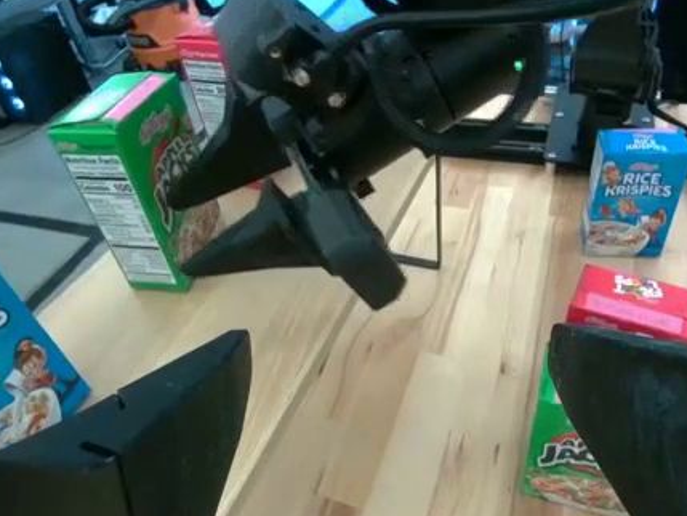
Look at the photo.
Quick one: the point at <389, 50> or the point at <305, 31>, which is farther out from the camera?
The point at <389, 50>.
What's the straight distance from the point at <305, 31> over to the point at <649, 68>?
~496mm.
The point at <348, 95> and the point at <590, 322>: how much farther off is the second one?
~99mm.
Need to know if the point at <494, 495> is further from the camera than the point at <649, 68>. Return a boolean.
False
Between the point at <590, 322> and the point at <348, 95>, what's the distance?
~218mm.
What's the camera's distance to the point at <426, 314>?
~506mm.
